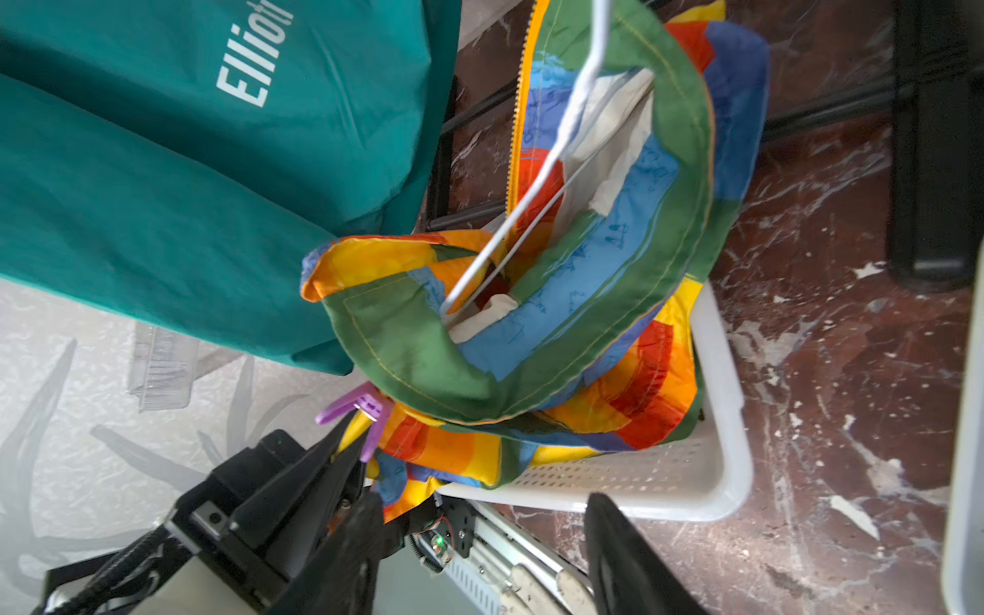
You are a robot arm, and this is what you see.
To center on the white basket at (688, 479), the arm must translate right.
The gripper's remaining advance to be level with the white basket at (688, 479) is 10.6 cm.
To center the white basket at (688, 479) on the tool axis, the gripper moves 14.5 cm to the right and 12.0 cm down.
